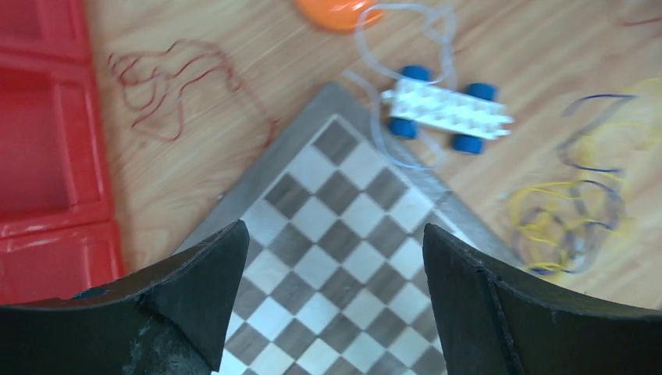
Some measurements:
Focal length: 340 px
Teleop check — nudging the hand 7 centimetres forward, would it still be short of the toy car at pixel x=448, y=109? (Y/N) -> Y
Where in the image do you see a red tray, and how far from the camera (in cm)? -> x=48, y=141, 28.4 centimetres
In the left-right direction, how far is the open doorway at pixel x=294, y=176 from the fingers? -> Can't see any open doorway
